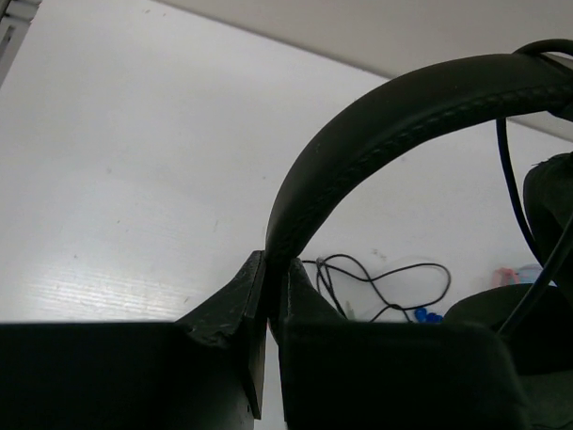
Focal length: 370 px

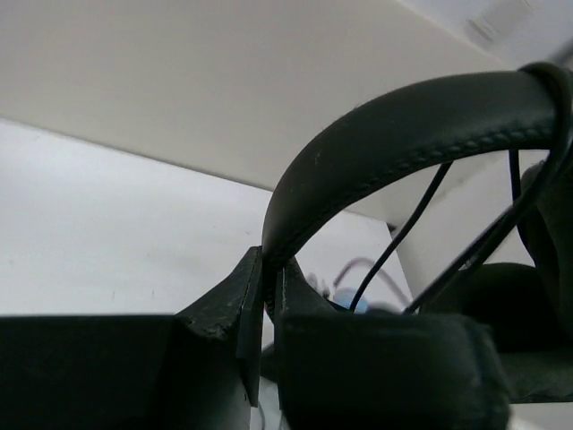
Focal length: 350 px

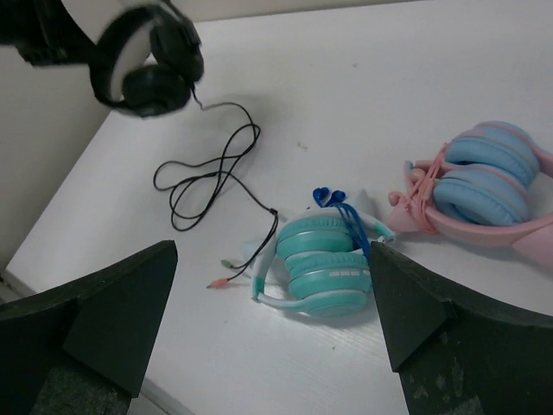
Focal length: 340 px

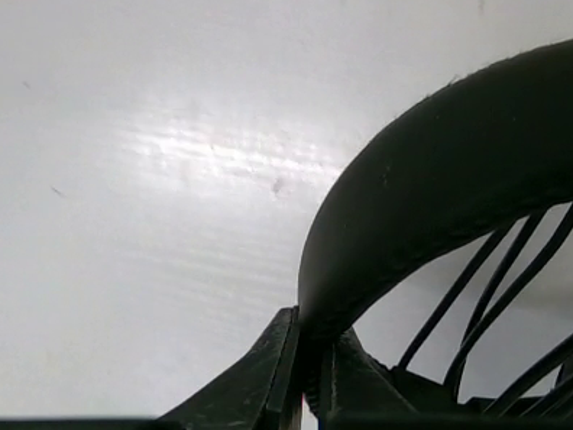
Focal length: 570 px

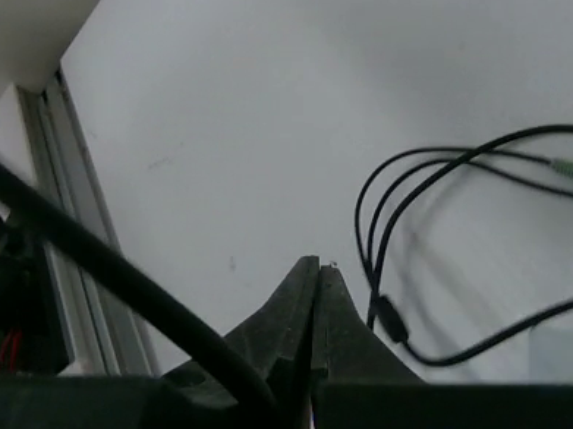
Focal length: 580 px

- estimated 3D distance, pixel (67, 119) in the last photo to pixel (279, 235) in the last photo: 36.9 centimetres
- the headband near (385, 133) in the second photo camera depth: 9.3 centimetres
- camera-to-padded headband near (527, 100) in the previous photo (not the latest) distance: 9.1 centimetres
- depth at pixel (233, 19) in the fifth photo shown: 42.9 centimetres
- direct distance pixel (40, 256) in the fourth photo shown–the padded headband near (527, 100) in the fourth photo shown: 28.5 centimetres
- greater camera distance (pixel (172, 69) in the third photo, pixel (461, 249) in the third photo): Pixel (172, 69) in the third photo
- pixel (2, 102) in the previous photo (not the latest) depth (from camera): 31.4 centimetres
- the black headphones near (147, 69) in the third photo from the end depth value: 41.9 centimetres
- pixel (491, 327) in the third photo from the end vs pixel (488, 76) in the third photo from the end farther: Pixel (488, 76) in the third photo from the end
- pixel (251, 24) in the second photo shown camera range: 55.7 centimetres
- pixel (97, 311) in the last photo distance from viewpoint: 44.8 centimetres
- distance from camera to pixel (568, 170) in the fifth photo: 22.6 centimetres
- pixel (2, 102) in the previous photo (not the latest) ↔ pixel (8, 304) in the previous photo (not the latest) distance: 10.8 centimetres
